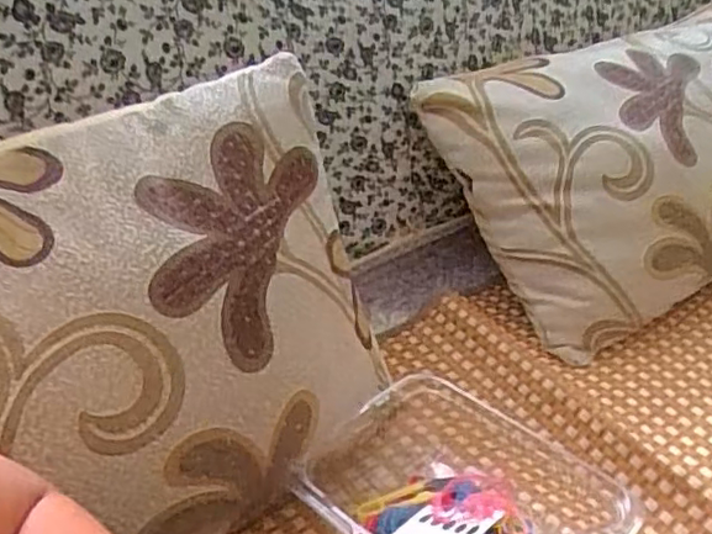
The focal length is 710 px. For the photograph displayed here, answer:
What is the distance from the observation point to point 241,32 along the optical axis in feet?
2.212

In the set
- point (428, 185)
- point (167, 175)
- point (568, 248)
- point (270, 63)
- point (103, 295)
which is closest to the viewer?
point (103, 295)

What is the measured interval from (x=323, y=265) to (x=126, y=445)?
0.198 metres

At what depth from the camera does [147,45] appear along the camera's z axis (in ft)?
2.064

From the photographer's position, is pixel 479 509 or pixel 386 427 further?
pixel 386 427

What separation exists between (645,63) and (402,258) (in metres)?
0.387

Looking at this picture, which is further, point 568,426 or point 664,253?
point 664,253

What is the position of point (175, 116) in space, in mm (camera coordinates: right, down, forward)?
(-136, -115, 557)

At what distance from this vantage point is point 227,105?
0.569 metres

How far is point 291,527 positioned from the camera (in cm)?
57.7

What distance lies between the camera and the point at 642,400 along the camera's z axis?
26.34 inches

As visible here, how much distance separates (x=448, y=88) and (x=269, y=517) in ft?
1.510

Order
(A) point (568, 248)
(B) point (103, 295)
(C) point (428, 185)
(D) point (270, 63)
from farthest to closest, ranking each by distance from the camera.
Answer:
(C) point (428, 185), (A) point (568, 248), (D) point (270, 63), (B) point (103, 295)

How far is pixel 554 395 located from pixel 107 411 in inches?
15.92

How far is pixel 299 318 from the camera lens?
1.815ft

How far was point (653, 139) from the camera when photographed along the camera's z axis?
30.22 inches

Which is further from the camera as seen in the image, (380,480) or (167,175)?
(380,480)

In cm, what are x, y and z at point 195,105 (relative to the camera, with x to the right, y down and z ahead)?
(-12.4, -12.6, 56.7)

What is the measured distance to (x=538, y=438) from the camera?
2.156ft

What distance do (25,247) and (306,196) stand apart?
0.202 m

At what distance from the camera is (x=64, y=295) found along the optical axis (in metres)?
0.474

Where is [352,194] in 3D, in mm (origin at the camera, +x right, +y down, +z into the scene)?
(-3, -78, 771)

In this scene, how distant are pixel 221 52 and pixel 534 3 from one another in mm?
444
